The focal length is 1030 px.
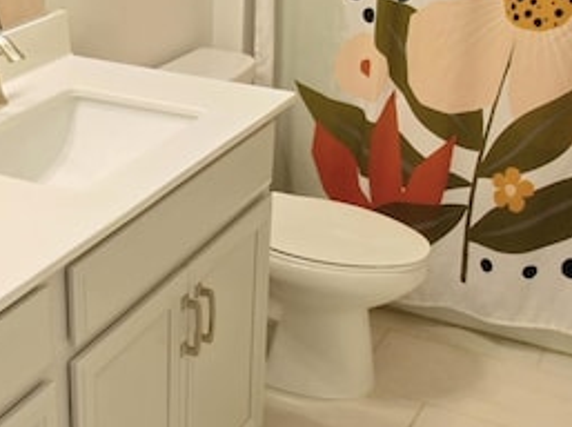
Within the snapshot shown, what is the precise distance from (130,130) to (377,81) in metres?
0.94

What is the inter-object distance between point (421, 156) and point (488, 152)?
0.17 meters

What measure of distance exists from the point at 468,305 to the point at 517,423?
1.27ft

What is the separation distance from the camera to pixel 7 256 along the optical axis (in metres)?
1.33

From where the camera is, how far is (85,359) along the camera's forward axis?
4.92 ft

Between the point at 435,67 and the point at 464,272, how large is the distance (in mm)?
550

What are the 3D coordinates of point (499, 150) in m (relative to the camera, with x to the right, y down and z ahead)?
(0.52, -0.16, 2.67)

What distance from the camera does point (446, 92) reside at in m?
2.66

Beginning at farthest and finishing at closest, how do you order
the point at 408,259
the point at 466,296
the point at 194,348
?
1. the point at 466,296
2. the point at 408,259
3. the point at 194,348

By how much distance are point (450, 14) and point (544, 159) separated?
418 mm

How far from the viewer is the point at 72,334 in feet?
4.80

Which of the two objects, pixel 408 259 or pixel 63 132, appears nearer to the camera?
pixel 63 132

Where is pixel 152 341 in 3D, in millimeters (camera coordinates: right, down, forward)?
(-222, 213, 1706)

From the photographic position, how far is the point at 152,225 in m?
1.62

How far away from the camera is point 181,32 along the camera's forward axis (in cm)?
274

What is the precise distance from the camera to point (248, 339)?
6.90 feet

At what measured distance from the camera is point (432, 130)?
2.72 m

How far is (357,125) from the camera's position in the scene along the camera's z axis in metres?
2.80

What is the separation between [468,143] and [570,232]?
1.07 feet

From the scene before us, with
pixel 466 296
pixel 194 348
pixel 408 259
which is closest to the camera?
pixel 194 348

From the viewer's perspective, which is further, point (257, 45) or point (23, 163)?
point (257, 45)

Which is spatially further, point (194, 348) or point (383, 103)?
point (383, 103)

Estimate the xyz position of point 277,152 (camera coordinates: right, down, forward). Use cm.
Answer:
(-3, -17, 294)
